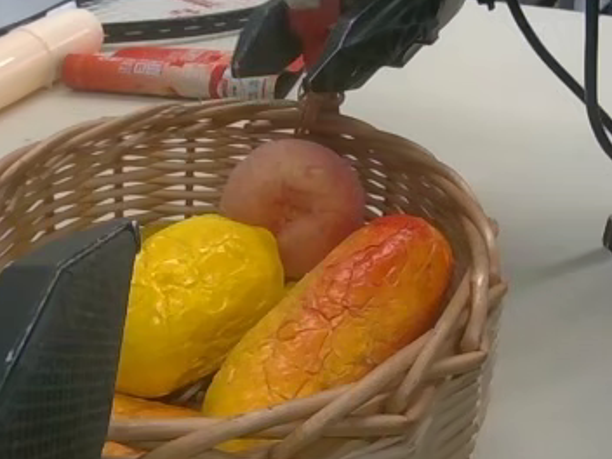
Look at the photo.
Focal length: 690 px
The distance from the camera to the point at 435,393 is 6.5 inches.
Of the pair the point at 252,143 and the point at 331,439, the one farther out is the point at 252,143.
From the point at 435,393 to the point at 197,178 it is 6.7 inches.
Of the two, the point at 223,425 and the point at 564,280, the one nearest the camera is the point at 223,425.
